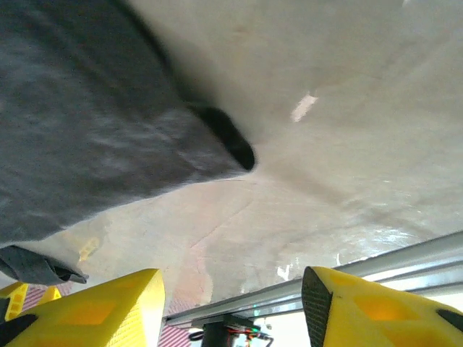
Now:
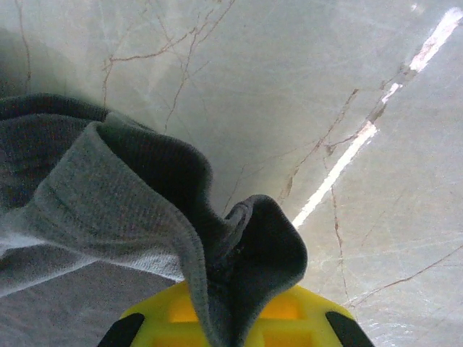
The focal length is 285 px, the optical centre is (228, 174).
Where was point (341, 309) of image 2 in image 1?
on the gripper
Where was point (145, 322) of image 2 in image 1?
on the gripper
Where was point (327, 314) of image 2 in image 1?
on the gripper
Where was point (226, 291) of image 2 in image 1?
on the gripper
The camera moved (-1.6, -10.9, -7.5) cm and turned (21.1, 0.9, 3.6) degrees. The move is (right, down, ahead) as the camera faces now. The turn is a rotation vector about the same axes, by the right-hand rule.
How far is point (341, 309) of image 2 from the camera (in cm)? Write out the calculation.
Match in image 1: it moves with the camera, so can't triangulate
Depth ~ 6.3 cm
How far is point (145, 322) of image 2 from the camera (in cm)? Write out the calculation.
Match in image 1: it moves with the camera, so can't triangulate
Depth ~ 5.9 cm
